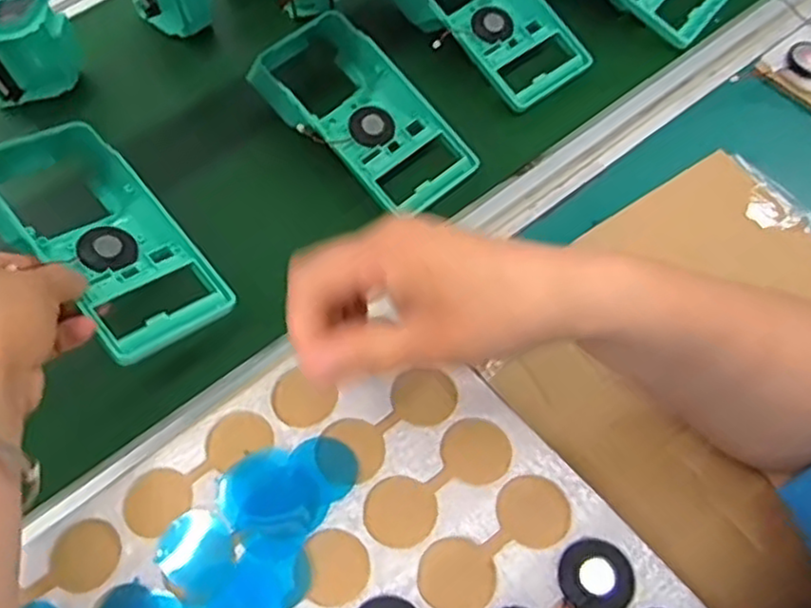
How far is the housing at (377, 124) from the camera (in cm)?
52.9
